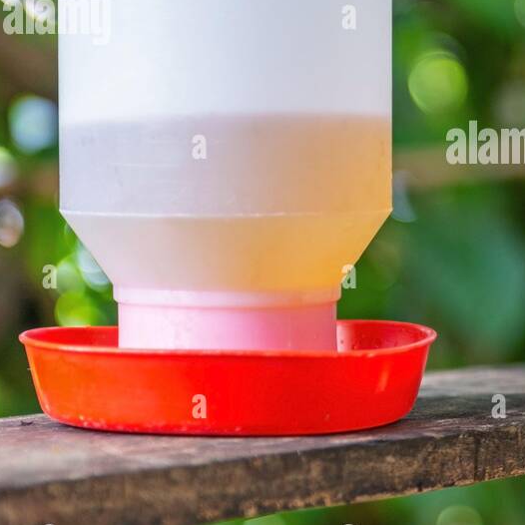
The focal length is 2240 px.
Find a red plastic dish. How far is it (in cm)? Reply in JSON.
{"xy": [229, 381], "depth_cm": 73.6}
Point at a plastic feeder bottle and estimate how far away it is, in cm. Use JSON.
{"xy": [224, 148], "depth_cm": 75.1}
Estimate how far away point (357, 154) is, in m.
0.778
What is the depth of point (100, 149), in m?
0.768
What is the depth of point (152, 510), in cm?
68.5
